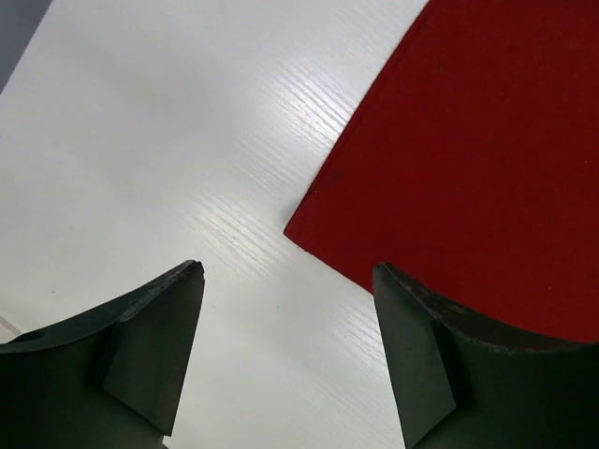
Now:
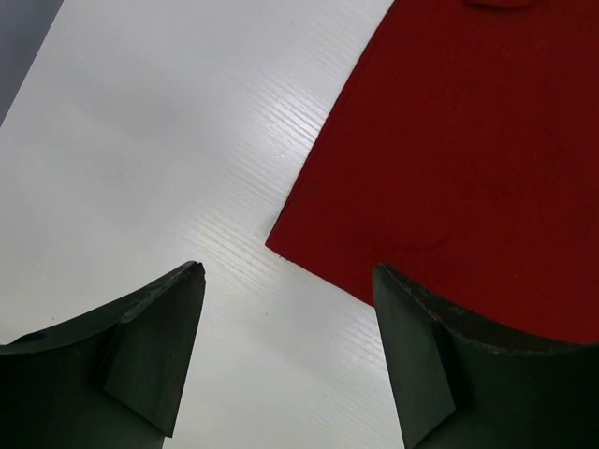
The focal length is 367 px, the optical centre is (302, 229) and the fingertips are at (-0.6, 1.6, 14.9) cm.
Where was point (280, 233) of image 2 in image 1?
[300, 222]
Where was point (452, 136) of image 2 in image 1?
[497, 131]
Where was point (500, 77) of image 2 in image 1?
[557, 69]
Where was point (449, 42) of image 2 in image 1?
[505, 26]
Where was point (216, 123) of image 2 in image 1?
[240, 98]
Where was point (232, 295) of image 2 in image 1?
[243, 283]
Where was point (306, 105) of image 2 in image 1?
[340, 85]
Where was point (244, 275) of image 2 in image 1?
[258, 263]
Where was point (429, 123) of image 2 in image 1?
[472, 115]
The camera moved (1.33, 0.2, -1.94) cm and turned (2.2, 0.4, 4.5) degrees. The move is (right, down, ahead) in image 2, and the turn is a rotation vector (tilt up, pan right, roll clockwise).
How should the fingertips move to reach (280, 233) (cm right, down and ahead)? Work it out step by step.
In image 1: (300, 222)
Lens distortion: small
Without the rotation = (300, 222) rotated by (-2.2, -0.4, -4.5) degrees = (297, 236)
Parallax in x = 297 − 280 = 17 px
Pixels from centre = 297 − 302 = -5 px
Depth = (focal length × move right − pixels from centre × move ahead) / parallax = (367 × 1.33 − (-5) × (-1.94)) / 17 = (488.11 − 9.7) / 17 = 478.41 / 17 = 28.1 cm
Right of the camera = (x − centre x) × depth / focal length = (280 − 302) × 28.1 / 367 = -1.7 cm
Down from the camera = (y − centre y) × depth / focal length = (233 − 229) × 28.1 / 367 = 0.3 cm
From the fingertips = (right, down, depth) − fingertips = (-1.7, 0.3, 28.1) − (-0.6, 1.6, 14.9) = (-1.1, -1.3, 13.2) cm
If I closed now, would that point be between the fingertips? no
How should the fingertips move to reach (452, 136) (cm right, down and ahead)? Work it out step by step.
In image 1: (497, 131)
Lens distortion: small
Without the rotation = (497, 131) rotated by (-2.2, -0.4, -4.5) degrees = (484, 132)
Parallax in x = 484 − 452 = 32 px
Pixels from centre = 484 − 302 = 182 px
Depth = (focal length × move right − pixels from centre × move ahead) / parallax = (367 × 1.33 − 182 × (-1.94)) / 32 = (488.11 − (-353.08)) / 32 = 841.19 / 32 = 26.3 cm
Right of the camera ≈ 10.9 cm
Down from the camera ≈ -6.8 cm
From the fingertips = (right, down, depth) − fingertips = (10.9, -6.8, 26.3) − (-0.6, 1.6, 14.9) = (11.5, -8.4, 11.4) cm
If I closed now, would that point be between the fingertips? no
